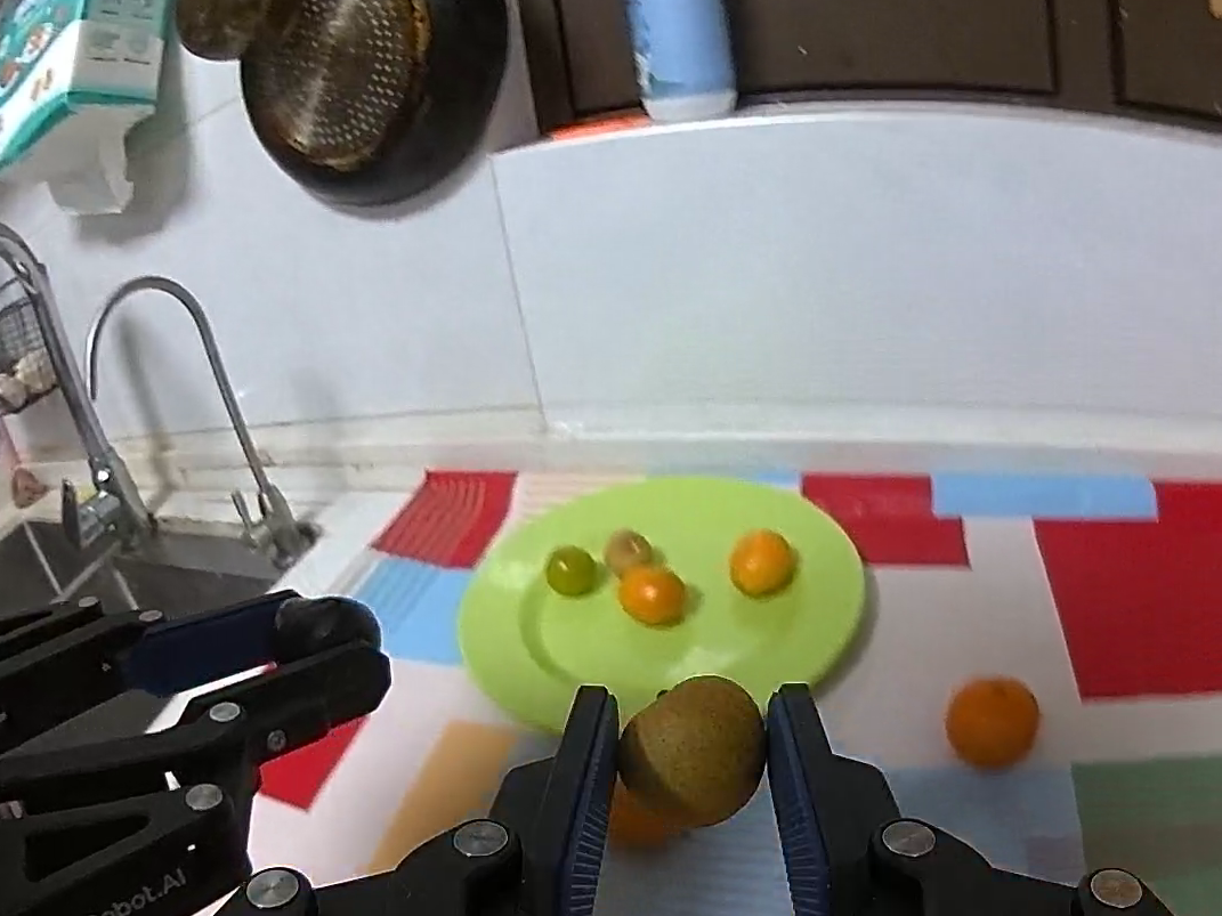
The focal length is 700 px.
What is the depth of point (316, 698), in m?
0.13
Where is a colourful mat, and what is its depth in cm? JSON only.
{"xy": [1196, 646], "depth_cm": 29.9}
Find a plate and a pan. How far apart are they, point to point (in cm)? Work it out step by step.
Plate: at (831, 623), depth ≈ 33.7 cm
Pan: at (363, 64), depth ≈ 33.4 cm
Gap in the image plane ≈ 42.9 cm
Depth gap = 33.7 - 33.4 = 0.3 cm
Straight-line distance = √(gap in the image plane² + depth gap²) = √(42.9² + 0.3²) = 42.9 cm
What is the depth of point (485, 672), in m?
0.33
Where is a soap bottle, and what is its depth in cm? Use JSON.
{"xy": [677, 7], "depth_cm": 33.2}
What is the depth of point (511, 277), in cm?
44.7
